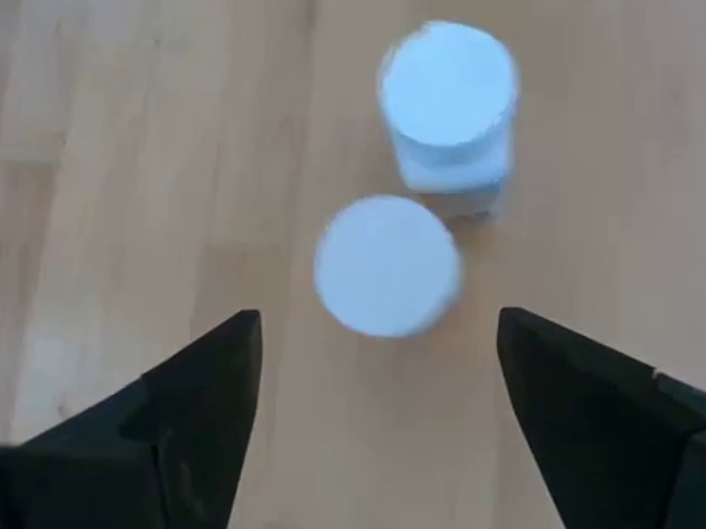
Please say if the white bottle at <448, 73> is on the left or right of the tool.
a. right
b. left
Answer: a. right
Estimate the distance between the fingertips and the white cap at <390, 262>.
a. 5 centimetres
b. 10 centimetres
Answer: a. 5 centimetres
Could you estimate how far the white bottle at <448, 73> is from the camera?
a. 4 centimetres
b. 15 centimetres
c. 8 centimetres
Answer: b. 15 centimetres
